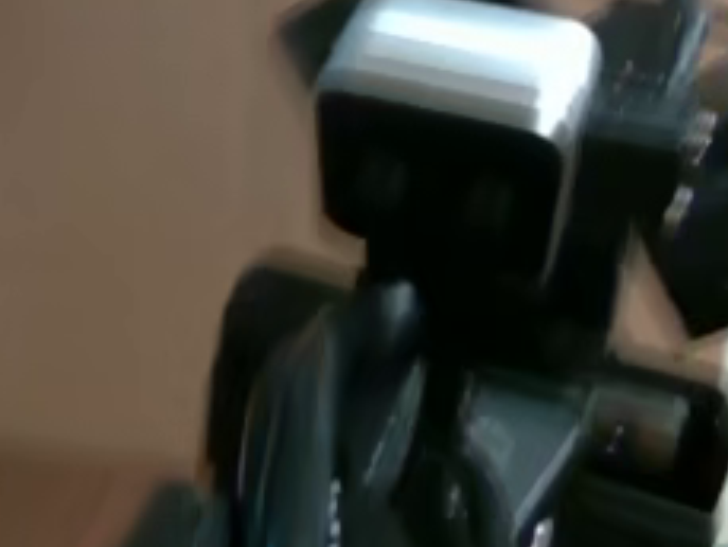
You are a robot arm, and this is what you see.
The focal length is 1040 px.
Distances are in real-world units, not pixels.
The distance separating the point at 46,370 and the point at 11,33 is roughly 31.8 cm.
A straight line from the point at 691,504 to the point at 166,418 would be 81.0 cm long.
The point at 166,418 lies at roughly 97.0 cm from the camera.
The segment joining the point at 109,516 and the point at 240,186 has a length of 30.5 cm.
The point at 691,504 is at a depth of 20.4 cm.
